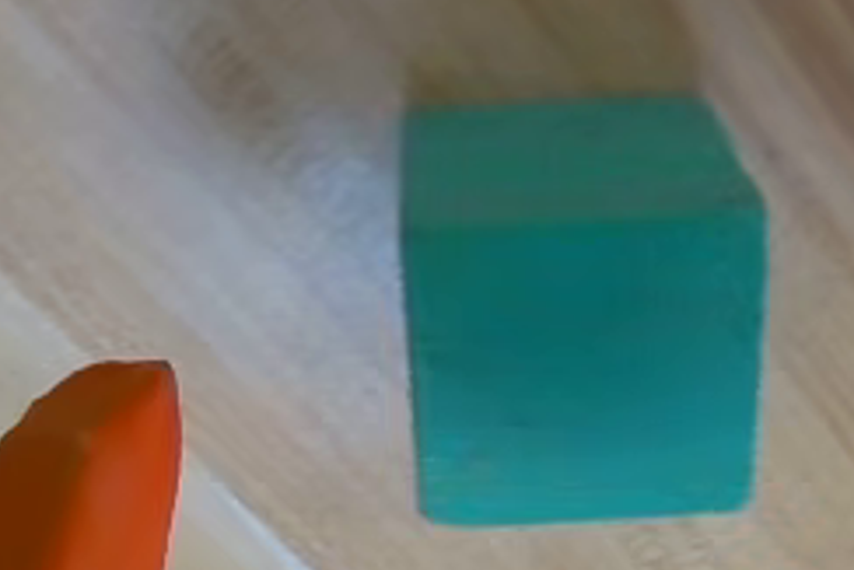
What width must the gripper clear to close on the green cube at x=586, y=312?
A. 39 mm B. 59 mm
A
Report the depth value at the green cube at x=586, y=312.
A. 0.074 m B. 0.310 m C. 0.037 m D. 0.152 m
D
